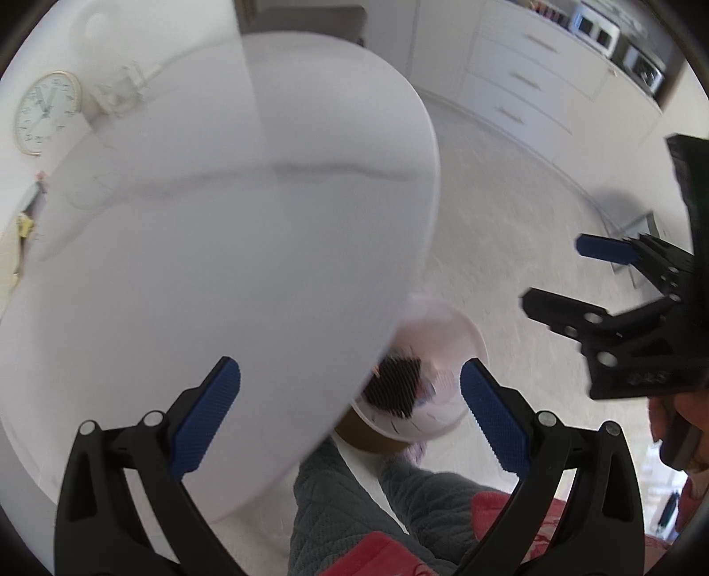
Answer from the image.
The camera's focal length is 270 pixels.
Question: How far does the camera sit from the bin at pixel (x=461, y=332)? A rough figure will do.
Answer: 19 inches

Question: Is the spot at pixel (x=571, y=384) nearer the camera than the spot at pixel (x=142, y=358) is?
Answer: no

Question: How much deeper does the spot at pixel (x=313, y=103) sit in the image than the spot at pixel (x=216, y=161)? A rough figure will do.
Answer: 2 inches

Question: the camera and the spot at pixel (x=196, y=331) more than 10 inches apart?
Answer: no

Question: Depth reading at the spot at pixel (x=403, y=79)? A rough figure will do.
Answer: 15 inches

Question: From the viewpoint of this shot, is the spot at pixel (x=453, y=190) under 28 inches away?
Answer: no

